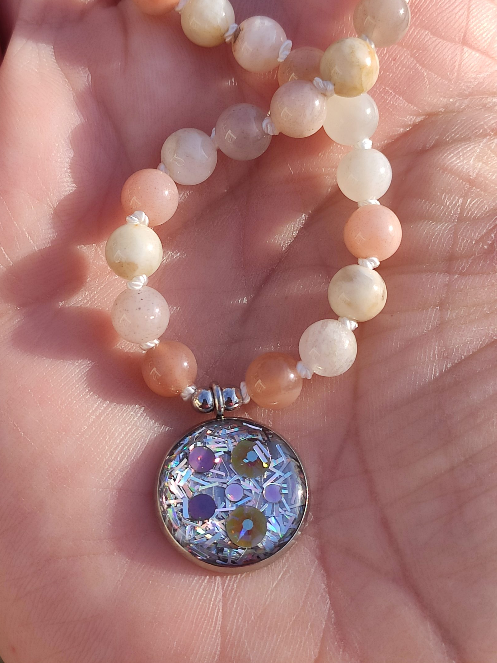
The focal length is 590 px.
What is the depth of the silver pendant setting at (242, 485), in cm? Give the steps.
Opposite edges: (232, 417), (232, 572)
True size ~ 2.2 cm
Size in pixels = 572 - 417 = 155 px
Distance from the camera = focal length * true size / size in pixels = 590 * 2.2 / 155 = 8.4 cm
